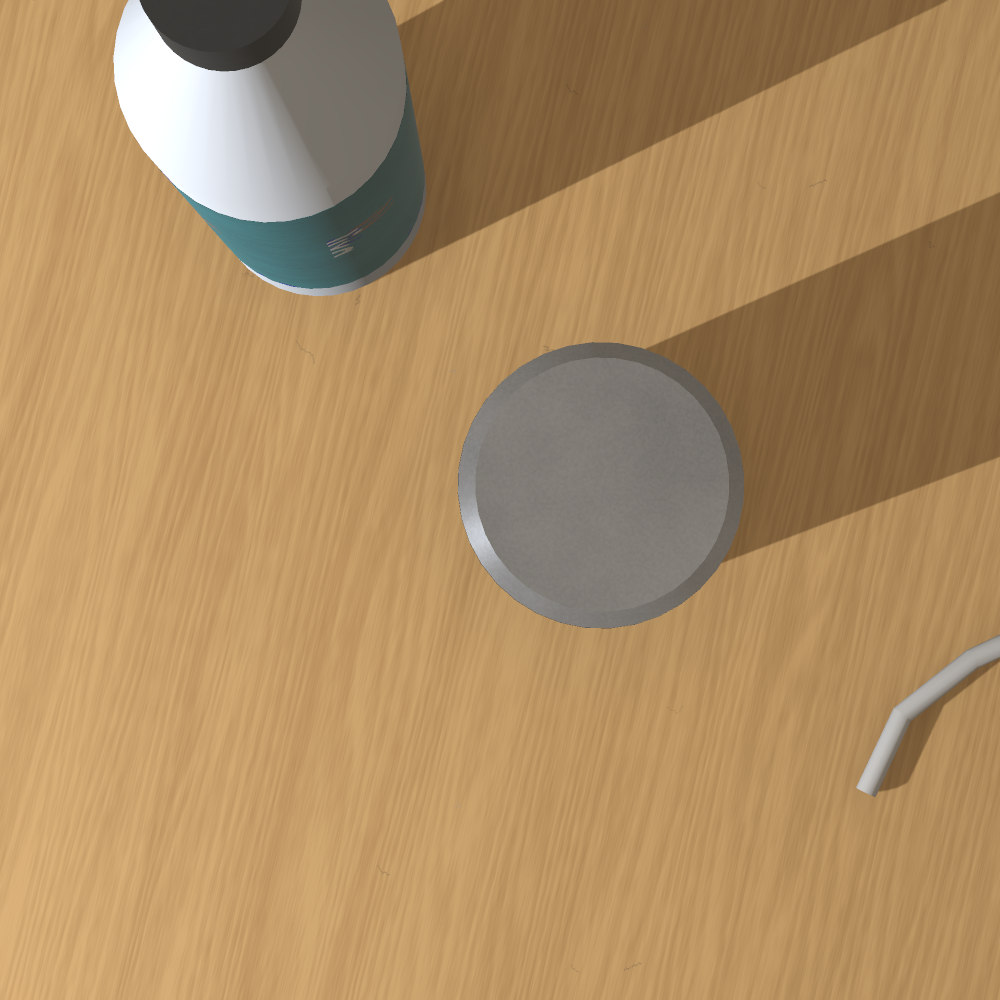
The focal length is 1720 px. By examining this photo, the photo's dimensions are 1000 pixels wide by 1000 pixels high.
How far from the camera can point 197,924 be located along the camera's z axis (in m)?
0.509

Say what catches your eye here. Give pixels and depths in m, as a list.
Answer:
- can (600, 485): 0.391 m

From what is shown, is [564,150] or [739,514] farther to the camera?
[564,150]

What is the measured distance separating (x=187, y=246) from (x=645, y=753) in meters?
0.204

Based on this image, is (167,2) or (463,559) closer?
(167,2)

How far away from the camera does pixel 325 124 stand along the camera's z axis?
0.365 meters

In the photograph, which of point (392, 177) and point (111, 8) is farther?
point (111, 8)

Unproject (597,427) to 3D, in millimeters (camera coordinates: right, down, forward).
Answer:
(22, -17, 392)

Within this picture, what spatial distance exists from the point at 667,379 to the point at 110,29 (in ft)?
0.754

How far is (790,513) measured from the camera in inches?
20.21

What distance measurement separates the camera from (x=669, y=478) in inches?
15.41

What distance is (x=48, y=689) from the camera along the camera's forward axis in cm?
51.1

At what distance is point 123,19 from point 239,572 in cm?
18.5

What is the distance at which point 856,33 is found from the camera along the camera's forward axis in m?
0.518

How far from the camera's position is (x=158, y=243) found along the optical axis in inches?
20.28

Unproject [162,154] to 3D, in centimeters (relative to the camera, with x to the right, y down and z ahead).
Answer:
(-7.4, -7.5, 37.5)

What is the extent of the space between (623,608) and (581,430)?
0.137 feet

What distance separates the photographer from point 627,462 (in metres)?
0.391
